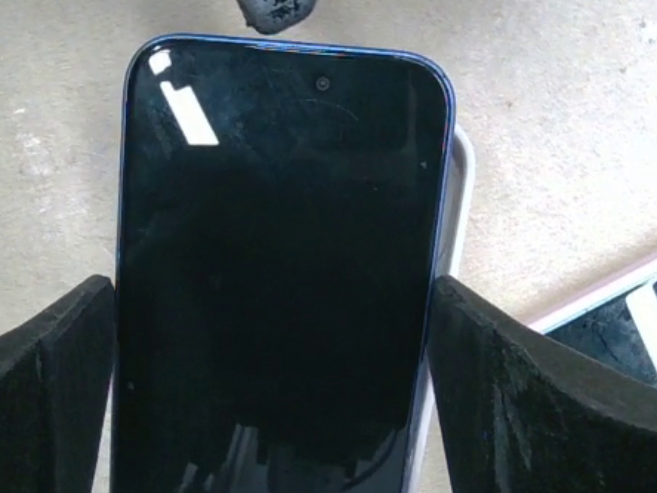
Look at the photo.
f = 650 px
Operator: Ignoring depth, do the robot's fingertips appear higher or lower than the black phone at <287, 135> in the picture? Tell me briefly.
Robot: The robot's fingertips are lower in the picture.
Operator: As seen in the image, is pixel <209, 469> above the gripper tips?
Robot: No.
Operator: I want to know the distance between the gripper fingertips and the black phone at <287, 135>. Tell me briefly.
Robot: About 3.6 centimeters.
